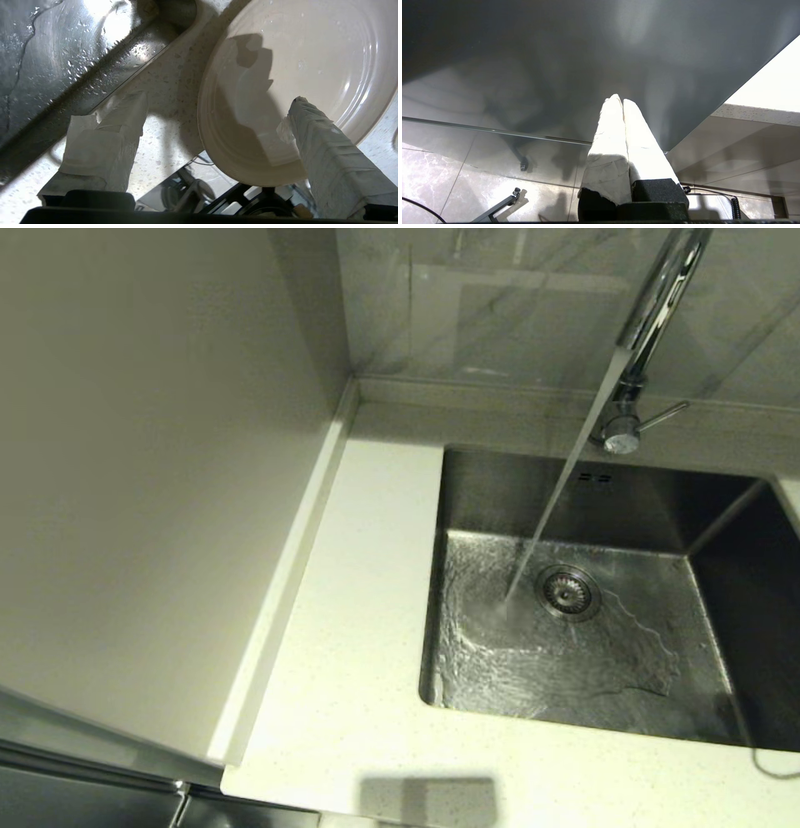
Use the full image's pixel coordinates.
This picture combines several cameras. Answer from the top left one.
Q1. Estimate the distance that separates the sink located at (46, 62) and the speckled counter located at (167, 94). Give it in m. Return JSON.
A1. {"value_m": 0.290}

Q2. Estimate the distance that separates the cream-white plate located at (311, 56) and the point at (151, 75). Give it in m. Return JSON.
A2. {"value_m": 0.144}

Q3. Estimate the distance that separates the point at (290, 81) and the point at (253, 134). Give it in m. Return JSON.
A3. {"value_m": 0.062}

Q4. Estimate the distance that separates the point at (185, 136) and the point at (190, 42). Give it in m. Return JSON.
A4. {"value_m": 0.087}

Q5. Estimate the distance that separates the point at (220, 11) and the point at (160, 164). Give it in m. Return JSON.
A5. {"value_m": 0.149}

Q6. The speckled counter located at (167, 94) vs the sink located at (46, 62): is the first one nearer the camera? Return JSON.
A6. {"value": true}

